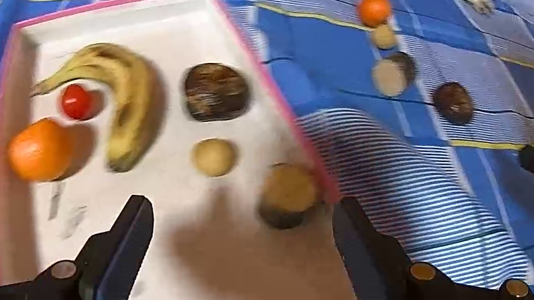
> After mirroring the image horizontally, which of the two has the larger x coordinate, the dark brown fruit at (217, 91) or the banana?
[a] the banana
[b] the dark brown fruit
a
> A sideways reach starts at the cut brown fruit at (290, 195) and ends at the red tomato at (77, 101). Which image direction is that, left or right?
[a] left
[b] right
a
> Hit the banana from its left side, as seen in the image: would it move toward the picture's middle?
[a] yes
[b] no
a
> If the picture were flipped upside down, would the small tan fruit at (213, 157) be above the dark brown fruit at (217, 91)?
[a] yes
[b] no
a
